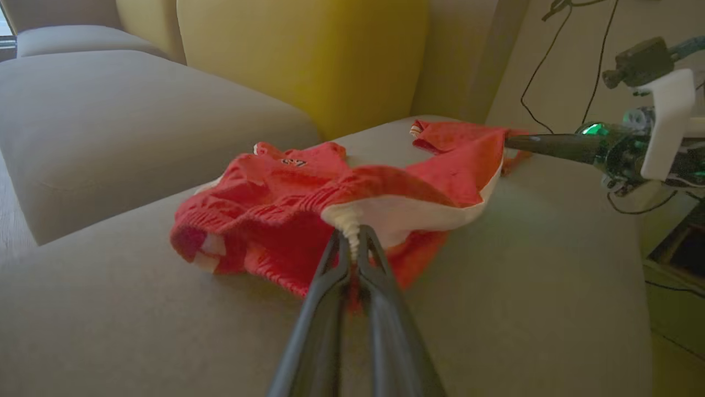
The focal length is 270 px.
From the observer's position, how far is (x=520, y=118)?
824 mm

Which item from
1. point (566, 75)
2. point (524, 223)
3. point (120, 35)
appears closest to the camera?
point (524, 223)

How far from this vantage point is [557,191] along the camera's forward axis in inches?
16.68

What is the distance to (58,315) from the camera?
0.176 m

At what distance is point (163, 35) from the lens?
51.11 inches

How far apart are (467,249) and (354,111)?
0.551m

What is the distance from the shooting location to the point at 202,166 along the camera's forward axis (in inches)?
19.68

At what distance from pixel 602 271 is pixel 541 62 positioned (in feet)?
2.310

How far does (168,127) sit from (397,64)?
1.888 ft

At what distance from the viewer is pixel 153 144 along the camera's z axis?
18.08 inches

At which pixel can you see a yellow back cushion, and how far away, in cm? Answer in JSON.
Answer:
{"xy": [303, 55], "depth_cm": 69.4}

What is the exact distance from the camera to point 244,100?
0.686m

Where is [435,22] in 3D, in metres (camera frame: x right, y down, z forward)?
(0.230, -0.517, 0.727)

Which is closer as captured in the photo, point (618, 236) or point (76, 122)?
point (618, 236)

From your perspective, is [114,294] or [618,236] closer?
[114,294]

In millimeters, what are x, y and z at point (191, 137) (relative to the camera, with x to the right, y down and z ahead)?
(-303, -137, 500)

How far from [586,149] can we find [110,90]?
0.936 m

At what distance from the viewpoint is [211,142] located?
0.517 m
